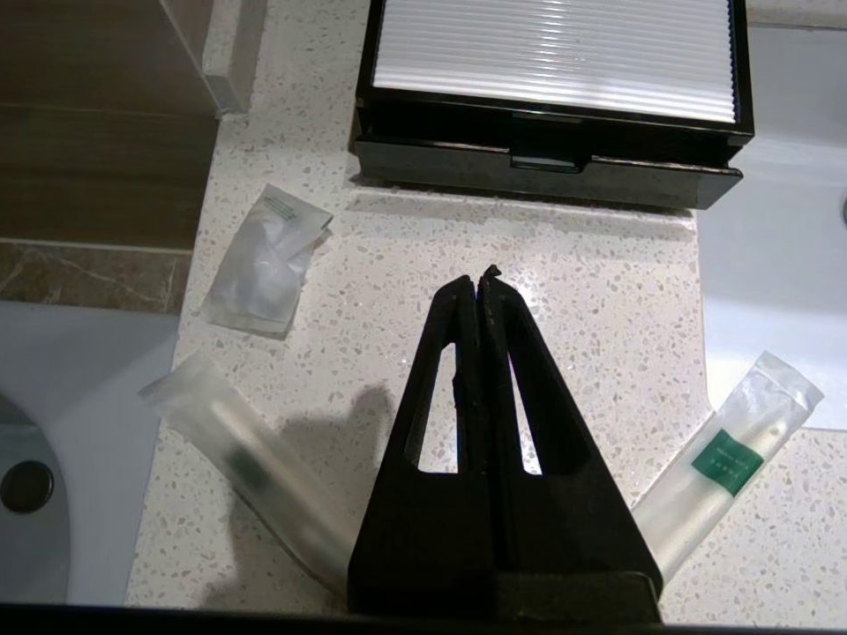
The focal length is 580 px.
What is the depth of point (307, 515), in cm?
29.8
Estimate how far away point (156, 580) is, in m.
0.30
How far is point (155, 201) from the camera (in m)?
0.50
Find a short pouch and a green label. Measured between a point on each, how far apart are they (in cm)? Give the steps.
Short pouch: pixel (265, 261), depth ≈ 32.1 cm
Green label: pixel (723, 467), depth ≈ 31.0 cm
Gap across the image ≈ 27.6 cm
Depth gap = 32.1 − 31.0 = 1.1 cm
Straight-line distance = √(gap across the image² + depth gap²) = √(27.6² + 1.1²) = 27.6 cm
